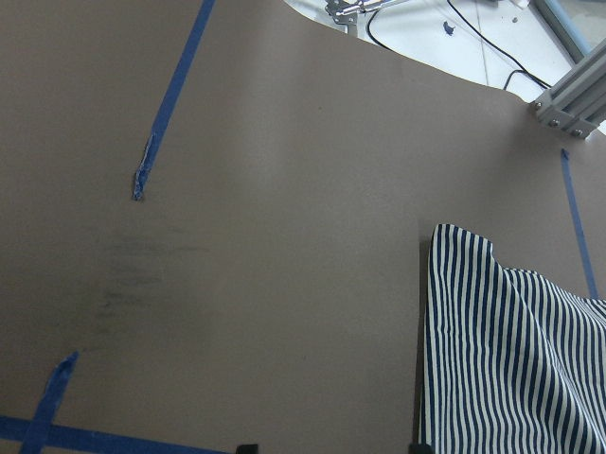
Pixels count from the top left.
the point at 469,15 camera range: 768 mm
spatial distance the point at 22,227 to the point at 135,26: 200 mm
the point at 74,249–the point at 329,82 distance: 265 mm
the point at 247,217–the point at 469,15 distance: 667 mm
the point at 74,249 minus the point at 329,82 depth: -144 mm
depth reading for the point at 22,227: 265 mm
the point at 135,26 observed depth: 369 mm
